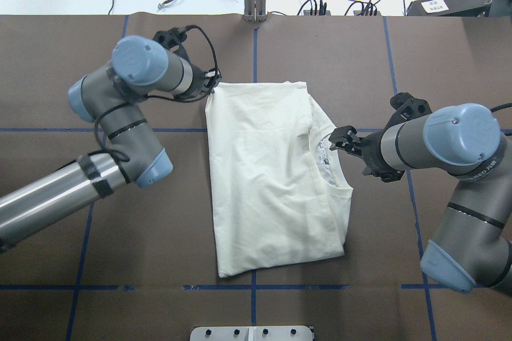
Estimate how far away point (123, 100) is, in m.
0.571
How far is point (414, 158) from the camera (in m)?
0.464
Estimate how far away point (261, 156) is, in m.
0.861
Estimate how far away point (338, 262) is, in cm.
78.3
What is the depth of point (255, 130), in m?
0.895
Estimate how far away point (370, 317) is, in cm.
73.6
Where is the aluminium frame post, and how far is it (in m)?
(254, 10), 0.987 m
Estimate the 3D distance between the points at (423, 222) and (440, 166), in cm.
42.5
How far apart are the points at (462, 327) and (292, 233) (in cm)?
42.3
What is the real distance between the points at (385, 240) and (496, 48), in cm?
70.7
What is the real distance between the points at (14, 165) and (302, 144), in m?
0.745
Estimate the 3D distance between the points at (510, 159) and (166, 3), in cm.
118.0
